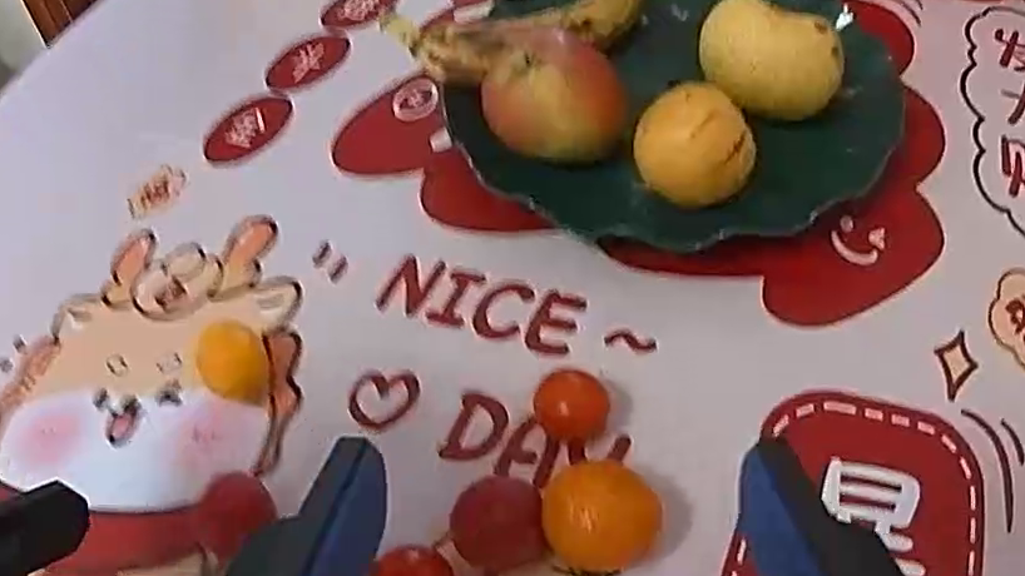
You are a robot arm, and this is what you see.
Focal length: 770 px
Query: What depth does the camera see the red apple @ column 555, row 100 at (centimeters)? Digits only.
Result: 33.1
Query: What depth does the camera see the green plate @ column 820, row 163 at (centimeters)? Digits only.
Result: 34.9
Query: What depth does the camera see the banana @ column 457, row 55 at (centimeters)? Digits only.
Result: 37.6
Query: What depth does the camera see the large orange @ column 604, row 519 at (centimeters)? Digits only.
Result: 23.3
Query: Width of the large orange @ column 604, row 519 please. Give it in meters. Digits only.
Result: 0.039
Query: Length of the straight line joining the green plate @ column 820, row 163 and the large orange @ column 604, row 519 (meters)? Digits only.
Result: 0.204
